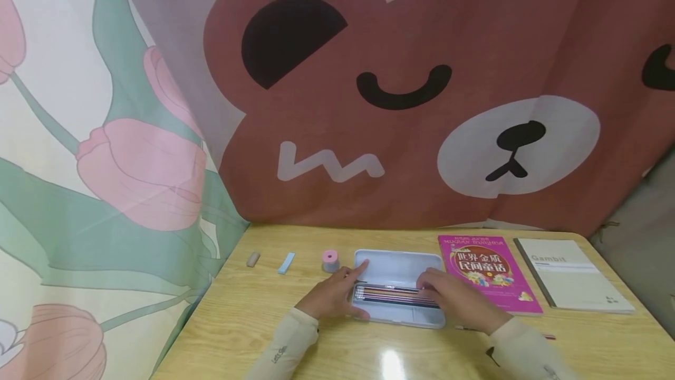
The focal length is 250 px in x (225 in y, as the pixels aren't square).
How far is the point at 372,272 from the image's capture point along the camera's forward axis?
611 mm

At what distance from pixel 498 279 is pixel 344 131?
1.750ft

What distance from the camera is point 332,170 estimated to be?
66.2 cm

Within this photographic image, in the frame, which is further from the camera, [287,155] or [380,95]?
[287,155]

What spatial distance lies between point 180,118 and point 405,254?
61.2 cm

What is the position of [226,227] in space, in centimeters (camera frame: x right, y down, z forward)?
(-32.4, 12.3, 74.0)

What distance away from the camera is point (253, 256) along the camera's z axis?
735mm

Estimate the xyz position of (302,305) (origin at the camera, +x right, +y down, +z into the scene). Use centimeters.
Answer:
(-6.3, 25.0, 48.7)

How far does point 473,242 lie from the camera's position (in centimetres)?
68.7

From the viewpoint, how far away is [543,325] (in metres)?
0.51

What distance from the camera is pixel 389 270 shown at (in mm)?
601

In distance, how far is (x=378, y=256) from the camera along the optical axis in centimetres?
60.7

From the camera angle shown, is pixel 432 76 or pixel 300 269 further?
pixel 300 269

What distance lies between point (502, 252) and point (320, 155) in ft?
1.80

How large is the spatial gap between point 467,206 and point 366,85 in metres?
0.45

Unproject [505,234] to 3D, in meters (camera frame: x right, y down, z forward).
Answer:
(0.484, 0.139, 0.707)

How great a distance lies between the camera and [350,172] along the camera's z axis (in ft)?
2.16

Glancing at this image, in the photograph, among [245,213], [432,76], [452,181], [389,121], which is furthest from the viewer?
[245,213]

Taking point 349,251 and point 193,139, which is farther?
point 349,251

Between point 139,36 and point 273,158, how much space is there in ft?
1.19

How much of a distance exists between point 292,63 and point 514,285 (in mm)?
732

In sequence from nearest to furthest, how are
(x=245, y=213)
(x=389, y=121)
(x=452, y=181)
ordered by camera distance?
(x=389, y=121)
(x=452, y=181)
(x=245, y=213)

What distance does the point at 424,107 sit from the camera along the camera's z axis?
53.4cm
